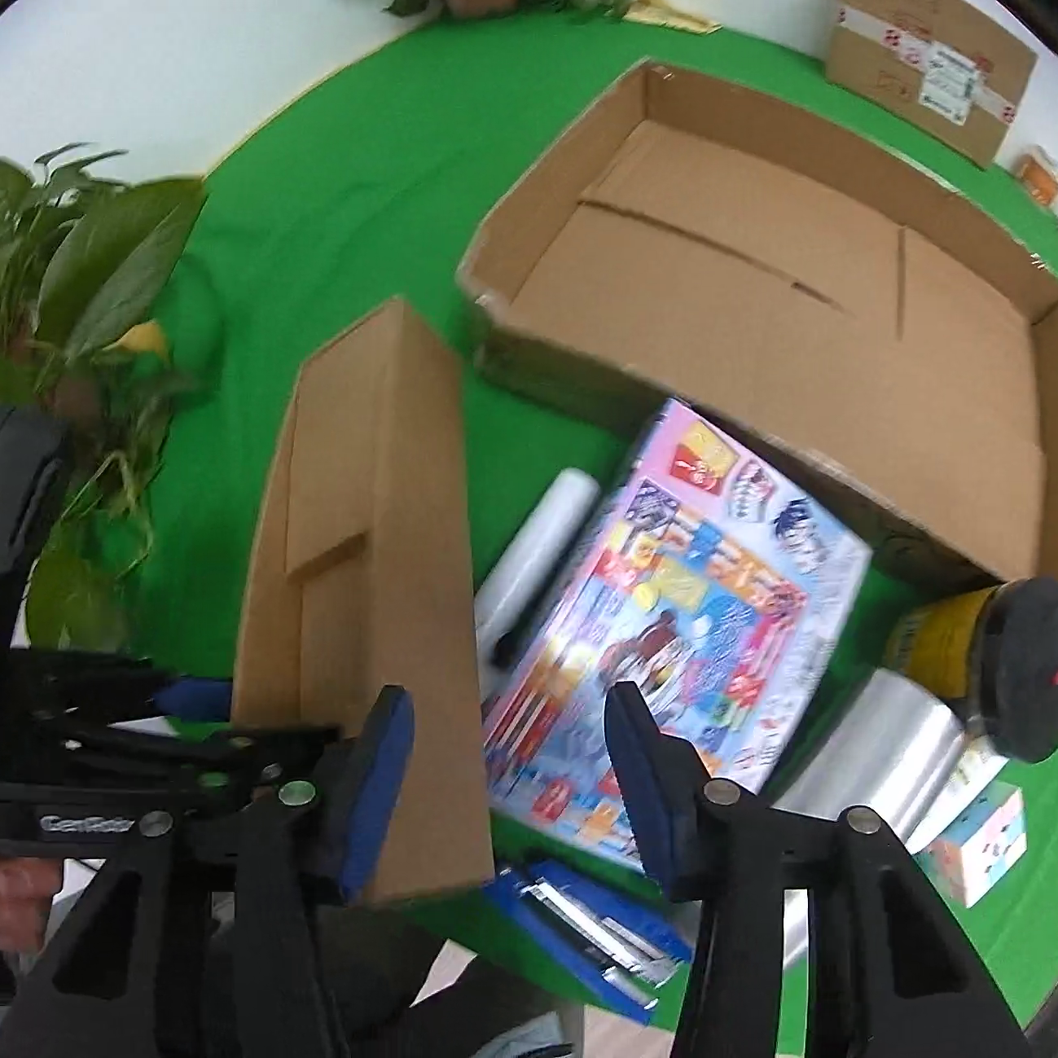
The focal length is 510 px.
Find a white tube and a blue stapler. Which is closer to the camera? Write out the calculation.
White tube: pixel (538, 554), depth ≈ 24.3 cm
Blue stapler: pixel (587, 919), depth ≈ 20.9 cm
Compare the depths: 20.9 < 24.3
Closer: blue stapler
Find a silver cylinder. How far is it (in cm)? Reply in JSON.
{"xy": [890, 747], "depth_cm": 16.8}
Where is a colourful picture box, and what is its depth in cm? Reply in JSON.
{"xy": [679, 618], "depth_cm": 19.6}
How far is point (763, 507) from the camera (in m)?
0.205
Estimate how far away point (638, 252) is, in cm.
29.5
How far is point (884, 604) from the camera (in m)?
0.234
